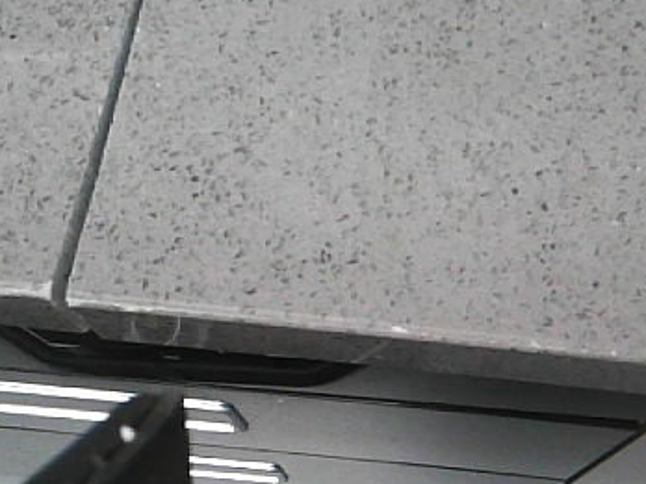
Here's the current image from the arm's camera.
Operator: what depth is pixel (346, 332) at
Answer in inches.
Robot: 10.5 in
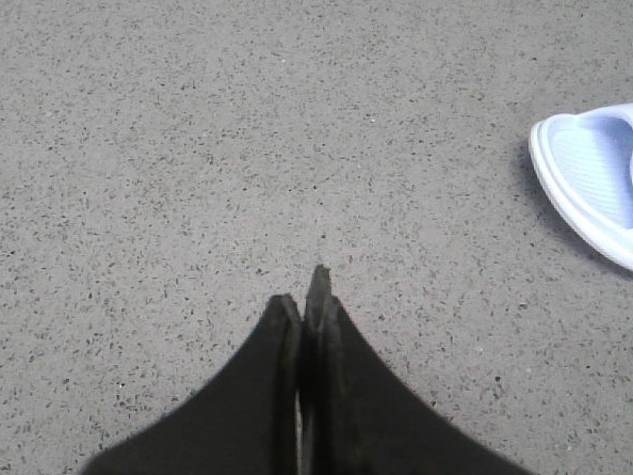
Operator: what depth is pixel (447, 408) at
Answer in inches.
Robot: 9.7 in
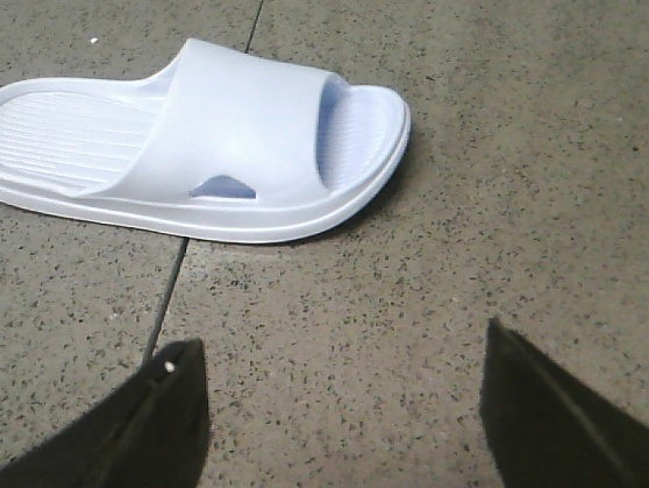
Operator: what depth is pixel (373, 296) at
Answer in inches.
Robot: 10.7 in
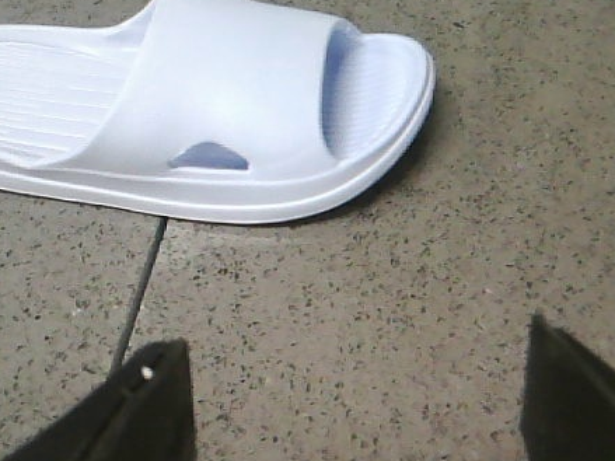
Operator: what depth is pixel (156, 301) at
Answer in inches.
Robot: 10.9 in
